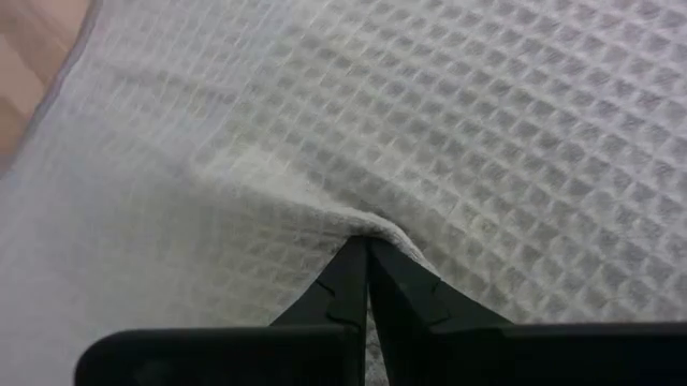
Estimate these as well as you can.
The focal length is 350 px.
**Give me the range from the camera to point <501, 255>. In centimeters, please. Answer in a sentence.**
The depth is 9.5 centimeters.

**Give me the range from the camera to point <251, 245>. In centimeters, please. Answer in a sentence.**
The depth is 11.8 centimeters.

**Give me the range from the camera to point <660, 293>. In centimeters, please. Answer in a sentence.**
The depth is 8.3 centimeters.

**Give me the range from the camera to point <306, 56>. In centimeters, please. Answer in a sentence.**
The depth is 12.5 centimeters.

